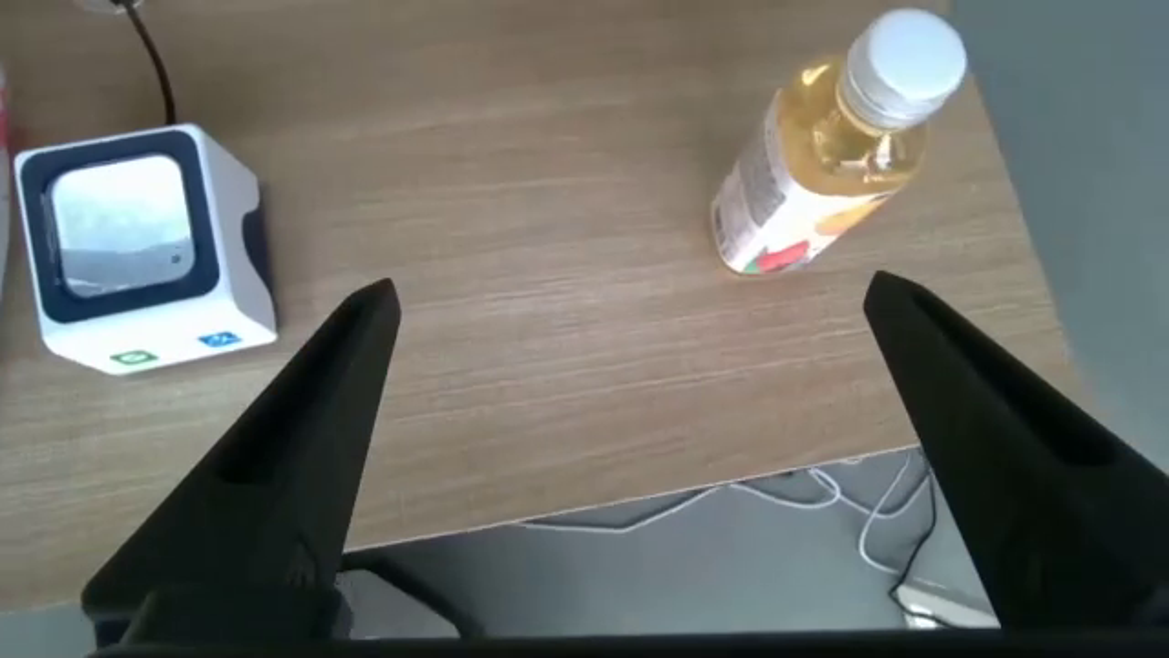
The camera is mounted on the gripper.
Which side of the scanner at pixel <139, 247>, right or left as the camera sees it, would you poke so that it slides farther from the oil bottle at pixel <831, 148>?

right

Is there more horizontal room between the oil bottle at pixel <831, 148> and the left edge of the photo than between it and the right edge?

yes

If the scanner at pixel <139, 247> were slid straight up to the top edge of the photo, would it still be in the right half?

no

